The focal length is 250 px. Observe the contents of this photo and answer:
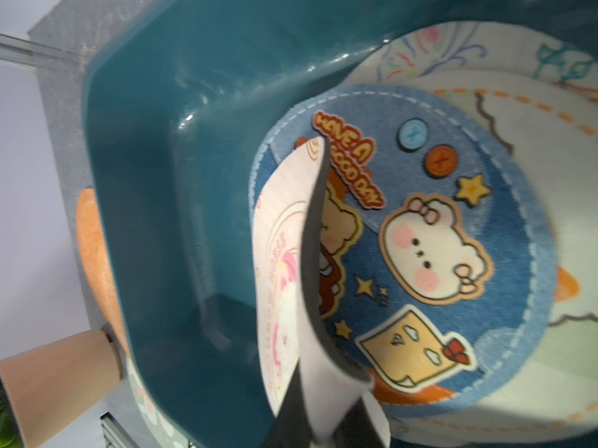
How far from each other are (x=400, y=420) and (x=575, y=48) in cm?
19.1

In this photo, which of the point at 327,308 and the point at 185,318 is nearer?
the point at 327,308

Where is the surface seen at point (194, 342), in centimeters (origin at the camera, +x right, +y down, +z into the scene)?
(-9.7, 10.3, 24.5)

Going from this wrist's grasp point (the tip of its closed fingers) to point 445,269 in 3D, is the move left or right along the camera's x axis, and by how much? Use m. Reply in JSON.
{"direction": "right", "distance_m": 0.063}

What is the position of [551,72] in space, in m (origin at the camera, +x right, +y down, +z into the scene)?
(0.100, -0.056, 0.091)

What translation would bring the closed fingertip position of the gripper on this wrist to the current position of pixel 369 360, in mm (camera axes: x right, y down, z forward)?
(36, 28, 55)

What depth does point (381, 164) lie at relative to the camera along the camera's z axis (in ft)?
0.409

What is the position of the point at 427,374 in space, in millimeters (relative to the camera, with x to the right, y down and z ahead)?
(70, 76, 132)

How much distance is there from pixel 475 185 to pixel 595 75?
5.3cm

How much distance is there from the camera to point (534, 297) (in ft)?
0.323

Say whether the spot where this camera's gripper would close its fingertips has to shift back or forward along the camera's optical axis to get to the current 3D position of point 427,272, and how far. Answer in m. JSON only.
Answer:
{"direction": "forward", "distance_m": 0.025}

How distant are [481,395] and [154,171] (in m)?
0.263

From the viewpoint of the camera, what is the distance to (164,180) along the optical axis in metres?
0.226

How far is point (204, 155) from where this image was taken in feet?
0.737

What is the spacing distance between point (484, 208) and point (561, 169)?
0.028 m

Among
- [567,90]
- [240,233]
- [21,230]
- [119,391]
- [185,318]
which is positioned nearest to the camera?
[567,90]

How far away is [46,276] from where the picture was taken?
0.511 meters

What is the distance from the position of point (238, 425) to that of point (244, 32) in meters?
0.230

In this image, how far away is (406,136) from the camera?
0.116m

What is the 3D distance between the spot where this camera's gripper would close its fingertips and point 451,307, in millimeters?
71

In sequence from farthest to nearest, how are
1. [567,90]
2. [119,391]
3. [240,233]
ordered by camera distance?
[119,391] → [240,233] → [567,90]

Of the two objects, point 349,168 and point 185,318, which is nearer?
point 349,168

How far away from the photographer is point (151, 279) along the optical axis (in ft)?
0.739

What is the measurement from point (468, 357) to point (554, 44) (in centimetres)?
13.1

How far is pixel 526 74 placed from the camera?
0.096 m

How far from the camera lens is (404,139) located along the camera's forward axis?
11.7 cm

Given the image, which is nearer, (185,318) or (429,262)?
(429,262)
